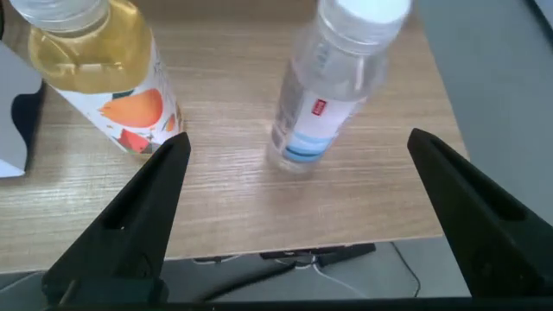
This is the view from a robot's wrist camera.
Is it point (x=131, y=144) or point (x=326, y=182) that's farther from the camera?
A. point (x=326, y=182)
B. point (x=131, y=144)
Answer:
A
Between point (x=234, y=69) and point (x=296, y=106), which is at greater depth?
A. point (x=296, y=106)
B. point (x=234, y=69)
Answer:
B
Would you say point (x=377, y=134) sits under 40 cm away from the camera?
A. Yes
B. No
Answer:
A
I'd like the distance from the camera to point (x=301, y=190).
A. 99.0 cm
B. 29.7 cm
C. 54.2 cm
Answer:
B
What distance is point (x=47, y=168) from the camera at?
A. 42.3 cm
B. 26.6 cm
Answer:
B
